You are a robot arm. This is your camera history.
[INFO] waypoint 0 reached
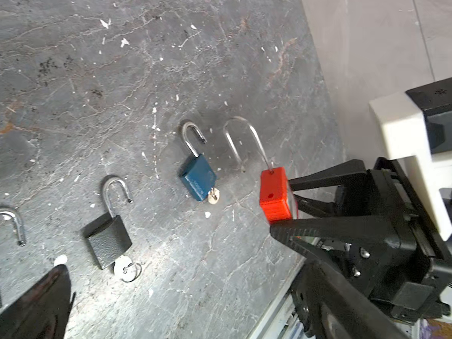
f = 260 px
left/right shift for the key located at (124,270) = 57 millimetres to the left
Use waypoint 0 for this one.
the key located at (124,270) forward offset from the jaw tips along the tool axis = 91 millimetres
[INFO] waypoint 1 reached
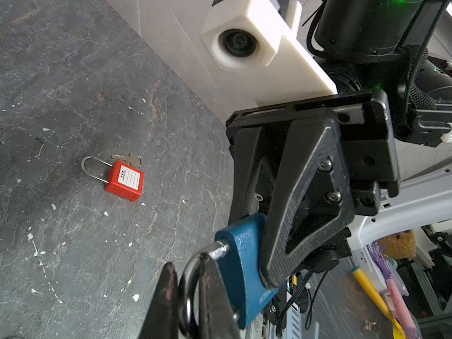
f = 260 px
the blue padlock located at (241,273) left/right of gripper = Right
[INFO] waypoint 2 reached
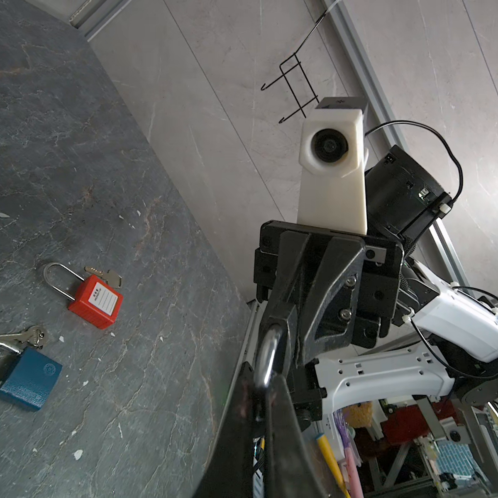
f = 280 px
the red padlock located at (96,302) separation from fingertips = 281 millimetres
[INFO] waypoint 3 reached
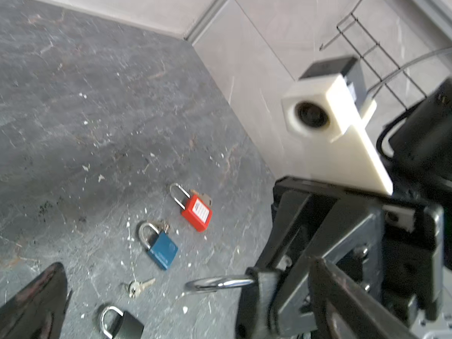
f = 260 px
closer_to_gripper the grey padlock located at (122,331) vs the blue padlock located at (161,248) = The grey padlock
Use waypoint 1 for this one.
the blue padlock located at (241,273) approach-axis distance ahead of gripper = 10 millimetres
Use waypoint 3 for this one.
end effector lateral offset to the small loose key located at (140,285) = 61 millimetres to the left
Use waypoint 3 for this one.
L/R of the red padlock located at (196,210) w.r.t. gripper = Right
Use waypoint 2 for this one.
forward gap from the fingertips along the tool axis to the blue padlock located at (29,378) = 96 millimetres
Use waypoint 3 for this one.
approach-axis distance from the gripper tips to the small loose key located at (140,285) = 147 millimetres
